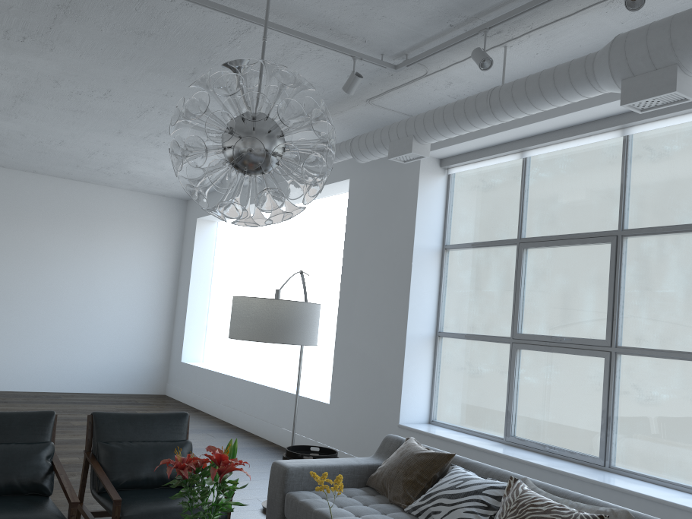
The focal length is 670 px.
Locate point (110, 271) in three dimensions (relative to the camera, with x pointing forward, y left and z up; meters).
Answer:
(10.61, 3.70, -0.19)

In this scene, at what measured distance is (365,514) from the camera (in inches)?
139

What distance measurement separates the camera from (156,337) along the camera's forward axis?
10960 millimetres

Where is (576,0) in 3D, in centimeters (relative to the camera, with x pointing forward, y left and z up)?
(364, -124, 140)

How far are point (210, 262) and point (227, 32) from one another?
22.2 ft

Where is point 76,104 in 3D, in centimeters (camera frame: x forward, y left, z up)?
(639, 255, 146)

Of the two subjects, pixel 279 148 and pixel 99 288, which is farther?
pixel 99 288

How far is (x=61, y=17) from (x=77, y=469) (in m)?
3.53

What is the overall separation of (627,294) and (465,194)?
495cm

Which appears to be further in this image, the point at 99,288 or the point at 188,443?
the point at 99,288

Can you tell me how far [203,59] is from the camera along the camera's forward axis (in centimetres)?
498

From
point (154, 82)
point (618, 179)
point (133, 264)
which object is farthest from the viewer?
point (618, 179)

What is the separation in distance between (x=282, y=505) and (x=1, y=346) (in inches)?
295

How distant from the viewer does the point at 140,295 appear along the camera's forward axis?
35.6ft

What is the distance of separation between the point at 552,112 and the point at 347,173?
2682 mm

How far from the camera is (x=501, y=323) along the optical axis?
1523cm

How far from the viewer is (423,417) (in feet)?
19.1

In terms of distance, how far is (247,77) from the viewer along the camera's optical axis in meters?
2.16

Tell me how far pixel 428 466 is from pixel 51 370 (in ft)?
26.3

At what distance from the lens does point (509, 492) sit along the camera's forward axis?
10.2 ft

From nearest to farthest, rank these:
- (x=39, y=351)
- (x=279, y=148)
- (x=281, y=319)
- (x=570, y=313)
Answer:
(x=279, y=148) → (x=281, y=319) → (x=39, y=351) → (x=570, y=313)

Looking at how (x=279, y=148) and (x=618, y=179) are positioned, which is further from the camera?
(x=618, y=179)

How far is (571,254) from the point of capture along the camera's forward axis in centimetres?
1690
